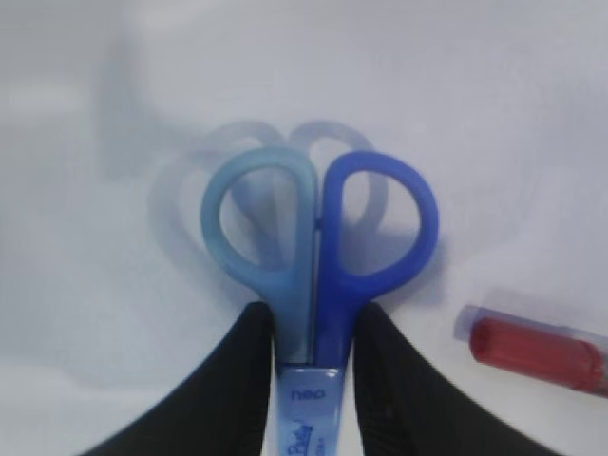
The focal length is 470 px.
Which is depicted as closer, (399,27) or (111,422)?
(399,27)

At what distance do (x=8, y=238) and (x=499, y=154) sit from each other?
5.04 inches

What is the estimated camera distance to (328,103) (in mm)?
116

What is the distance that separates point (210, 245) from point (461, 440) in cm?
7.1

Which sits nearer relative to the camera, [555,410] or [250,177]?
[250,177]

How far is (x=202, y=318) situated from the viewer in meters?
0.129

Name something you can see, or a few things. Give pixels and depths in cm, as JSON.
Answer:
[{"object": "blue scissors", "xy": [317, 238], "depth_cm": 11.6}, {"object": "red glue stick", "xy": [537, 348], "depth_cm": 12.5}]

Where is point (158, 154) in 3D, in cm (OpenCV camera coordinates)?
(-3.7, -1.4, 11.7)

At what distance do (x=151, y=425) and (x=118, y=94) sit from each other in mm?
77

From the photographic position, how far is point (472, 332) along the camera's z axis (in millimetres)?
132

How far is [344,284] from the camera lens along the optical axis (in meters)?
0.114

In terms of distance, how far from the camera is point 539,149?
12.3 centimetres

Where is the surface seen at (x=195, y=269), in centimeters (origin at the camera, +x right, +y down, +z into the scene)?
(-2.9, 1.5, 12.5)

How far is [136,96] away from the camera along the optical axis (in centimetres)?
11.3

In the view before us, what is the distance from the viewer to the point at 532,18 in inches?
4.52

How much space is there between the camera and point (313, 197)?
0.372 feet

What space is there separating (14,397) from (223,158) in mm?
90
